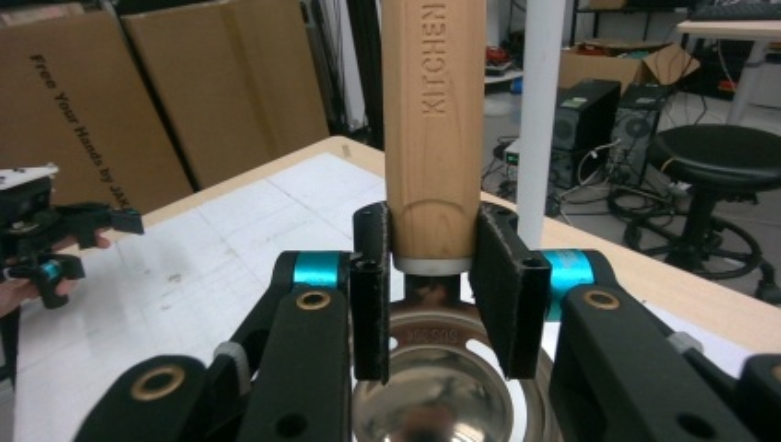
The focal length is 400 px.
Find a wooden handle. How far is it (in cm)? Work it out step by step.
Location: (431, 28)
Edge pixels: (385, 138), (481, 138)
Size in pixels = 481 - 385 = 96 px
Physical size: about 2.4 cm
Distance from the camera = focal length * physical size / size in pixels = 400 * 2.4 / 96 = 10.0 cm
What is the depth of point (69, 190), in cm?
164.7
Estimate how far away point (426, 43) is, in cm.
9.2
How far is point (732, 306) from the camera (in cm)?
35.8
